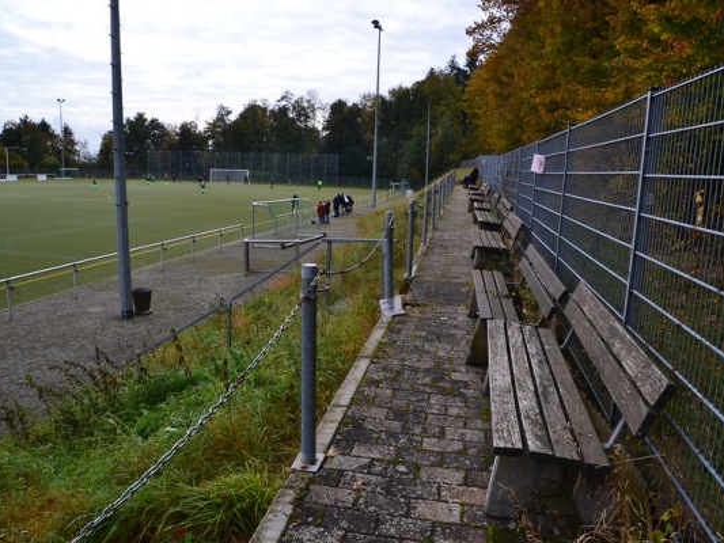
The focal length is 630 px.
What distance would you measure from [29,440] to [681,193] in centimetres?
571

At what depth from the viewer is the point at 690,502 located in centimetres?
272

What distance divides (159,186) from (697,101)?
7677cm

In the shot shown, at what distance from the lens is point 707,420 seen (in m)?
2.65

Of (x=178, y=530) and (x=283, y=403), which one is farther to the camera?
(x=283, y=403)

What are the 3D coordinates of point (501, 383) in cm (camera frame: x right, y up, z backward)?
(84, -67, -378)

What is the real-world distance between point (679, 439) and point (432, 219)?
13.1 m

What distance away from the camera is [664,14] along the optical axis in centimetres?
964

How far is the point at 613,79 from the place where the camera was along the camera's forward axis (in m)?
14.4

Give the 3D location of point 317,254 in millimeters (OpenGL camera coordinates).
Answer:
(-1374, 519, -19249)

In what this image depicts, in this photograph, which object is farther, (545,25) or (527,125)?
(527,125)

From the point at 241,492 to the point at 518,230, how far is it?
688 centimetres

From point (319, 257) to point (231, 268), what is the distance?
2795 millimetres

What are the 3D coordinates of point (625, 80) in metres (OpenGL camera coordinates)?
(5.65, 4.09, -13.47)

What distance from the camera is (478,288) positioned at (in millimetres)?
6368

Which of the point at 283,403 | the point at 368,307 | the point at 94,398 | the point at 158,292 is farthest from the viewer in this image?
the point at 158,292

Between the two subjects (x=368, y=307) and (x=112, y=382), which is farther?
(x=368, y=307)

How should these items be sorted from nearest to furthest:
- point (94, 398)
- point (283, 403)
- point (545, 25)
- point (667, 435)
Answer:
point (667, 435) < point (283, 403) < point (94, 398) < point (545, 25)

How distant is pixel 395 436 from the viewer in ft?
13.6

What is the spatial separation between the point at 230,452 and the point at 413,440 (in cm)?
121

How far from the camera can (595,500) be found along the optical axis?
311 centimetres

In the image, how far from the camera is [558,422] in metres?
3.28

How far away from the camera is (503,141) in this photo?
105 feet
